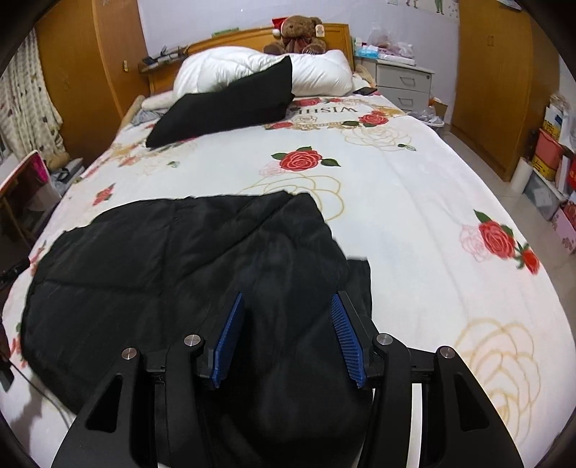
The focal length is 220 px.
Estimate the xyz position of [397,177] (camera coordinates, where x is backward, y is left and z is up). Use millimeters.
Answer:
(-360, -204, 118)

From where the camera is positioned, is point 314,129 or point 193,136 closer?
point 314,129

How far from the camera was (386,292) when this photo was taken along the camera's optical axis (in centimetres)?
21.7

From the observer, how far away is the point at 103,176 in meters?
0.595

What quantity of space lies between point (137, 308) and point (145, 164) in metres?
0.611

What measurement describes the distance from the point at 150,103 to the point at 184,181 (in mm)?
1062

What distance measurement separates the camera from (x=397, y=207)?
1.002 ft

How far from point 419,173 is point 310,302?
38.1cm

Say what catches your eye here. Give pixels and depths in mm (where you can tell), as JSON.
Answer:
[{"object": "red Santa hat", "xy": [278, 23]}, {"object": "white quilted duvet", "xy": [223, 68], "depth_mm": 701}, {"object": "wooden headboard", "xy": [334, 34]}, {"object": "bed", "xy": [413, 201], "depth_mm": 313}]

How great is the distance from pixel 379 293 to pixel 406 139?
18.03 inches

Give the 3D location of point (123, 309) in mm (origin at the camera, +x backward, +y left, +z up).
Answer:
(-121, 116, -48)

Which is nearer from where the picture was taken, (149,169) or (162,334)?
(162,334)

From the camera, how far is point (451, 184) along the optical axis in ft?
1.104

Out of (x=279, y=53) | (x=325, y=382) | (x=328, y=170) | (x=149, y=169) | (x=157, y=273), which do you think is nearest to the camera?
(x=325, y=382)

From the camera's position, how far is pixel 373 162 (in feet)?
1.306

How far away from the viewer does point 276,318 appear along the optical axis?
0.403 feet

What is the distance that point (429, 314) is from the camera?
19.0 centimetres

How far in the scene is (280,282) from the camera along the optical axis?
138 mm
